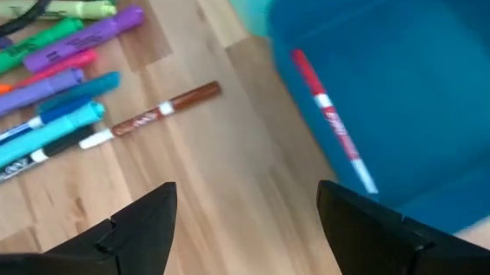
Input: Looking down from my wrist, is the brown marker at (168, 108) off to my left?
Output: yes
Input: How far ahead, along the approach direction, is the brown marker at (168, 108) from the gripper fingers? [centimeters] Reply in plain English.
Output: The axial distance from the jaws to the brown marker at (168, 108) is 15cm.
